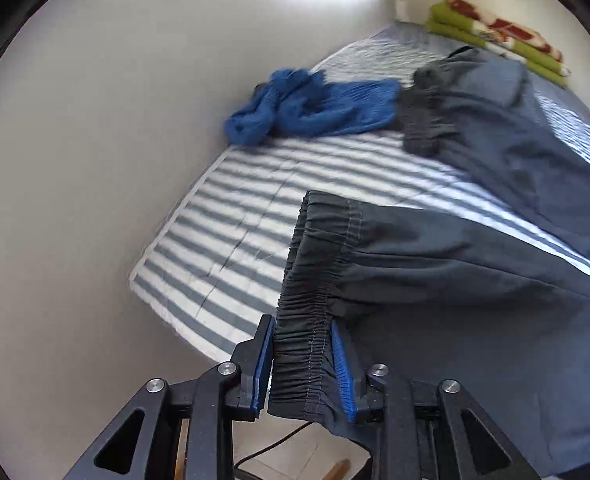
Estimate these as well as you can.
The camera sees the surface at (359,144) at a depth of 30.7 centimeters.
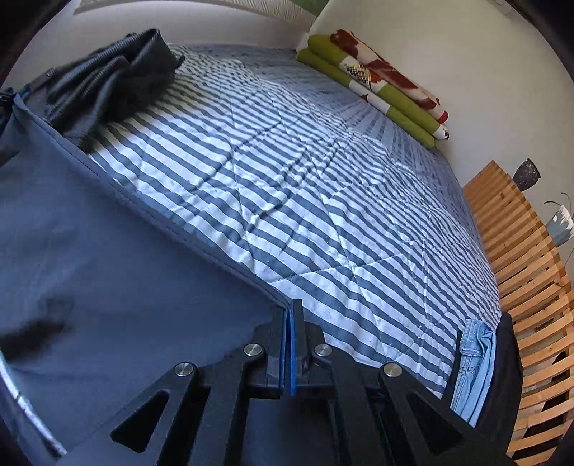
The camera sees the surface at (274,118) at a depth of 32.6 centimeters.
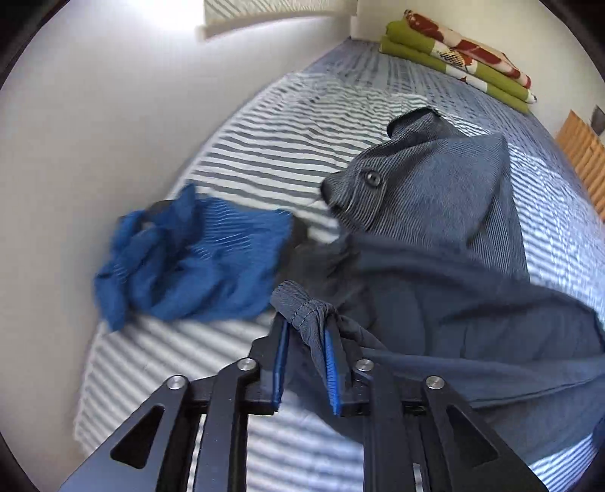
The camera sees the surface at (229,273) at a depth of 24.2 centimeters.
